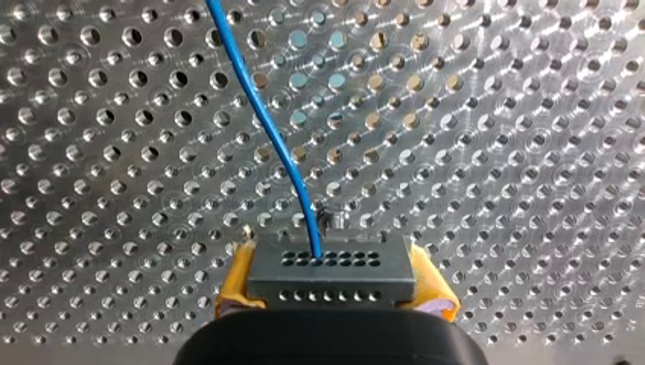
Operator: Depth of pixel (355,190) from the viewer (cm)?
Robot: About 26.3 centimetres
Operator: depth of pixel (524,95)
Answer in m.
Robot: About 0.241 metres
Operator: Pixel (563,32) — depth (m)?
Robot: About 0.228 metres
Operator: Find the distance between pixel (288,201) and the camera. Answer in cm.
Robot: About 26.5 centimetres
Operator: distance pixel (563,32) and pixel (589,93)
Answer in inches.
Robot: About 1.4 inches
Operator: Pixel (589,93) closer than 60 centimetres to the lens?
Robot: Yes
